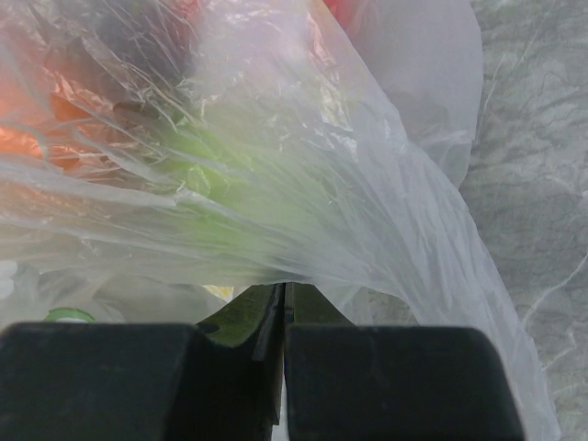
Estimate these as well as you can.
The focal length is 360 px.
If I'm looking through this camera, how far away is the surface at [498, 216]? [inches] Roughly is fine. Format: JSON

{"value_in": 8}

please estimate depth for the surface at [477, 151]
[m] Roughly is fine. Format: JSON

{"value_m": 0.20}

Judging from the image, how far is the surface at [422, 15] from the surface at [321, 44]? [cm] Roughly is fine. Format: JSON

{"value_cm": 6}

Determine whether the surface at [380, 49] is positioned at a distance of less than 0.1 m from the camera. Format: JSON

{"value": false}

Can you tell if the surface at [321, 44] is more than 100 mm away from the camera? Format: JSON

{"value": true}

